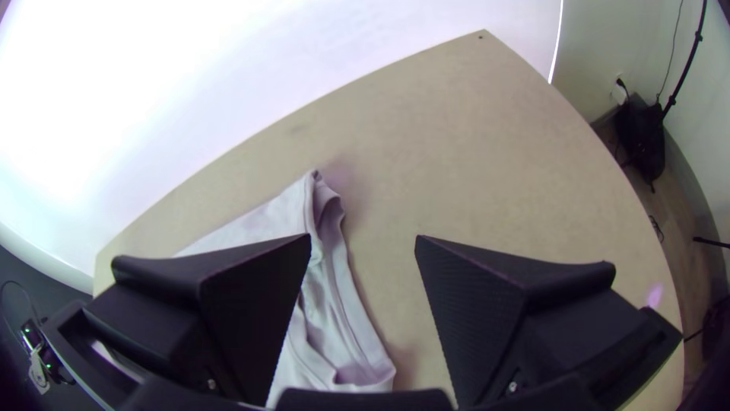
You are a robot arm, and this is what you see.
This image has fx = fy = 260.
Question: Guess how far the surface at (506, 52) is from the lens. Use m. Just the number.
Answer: 0.289

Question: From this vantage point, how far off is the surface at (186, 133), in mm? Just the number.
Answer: 364

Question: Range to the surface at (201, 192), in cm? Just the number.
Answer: 36.6

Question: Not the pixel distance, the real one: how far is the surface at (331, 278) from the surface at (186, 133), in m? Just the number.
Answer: 0.344

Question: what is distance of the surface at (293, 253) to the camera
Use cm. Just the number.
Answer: 8.7

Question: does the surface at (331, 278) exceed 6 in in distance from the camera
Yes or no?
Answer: Yes.

